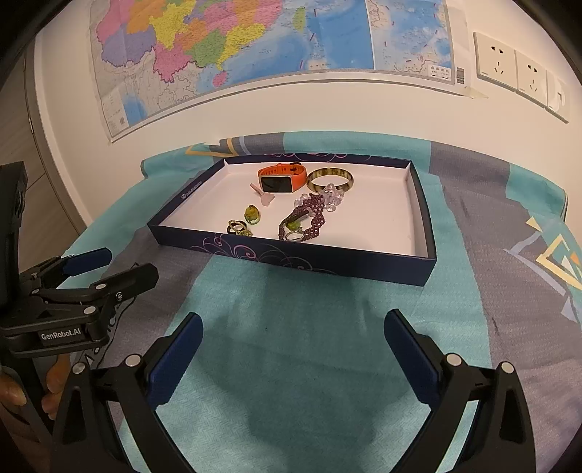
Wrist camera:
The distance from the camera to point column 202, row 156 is 43 centimeters.
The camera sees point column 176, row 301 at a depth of 18 centimeters.
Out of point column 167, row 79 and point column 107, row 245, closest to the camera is point column 107, row 245.
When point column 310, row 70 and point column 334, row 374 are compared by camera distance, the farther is point column 310, row 70.
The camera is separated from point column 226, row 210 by 27 centimeters.
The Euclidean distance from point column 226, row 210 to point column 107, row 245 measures 23 centimeters.
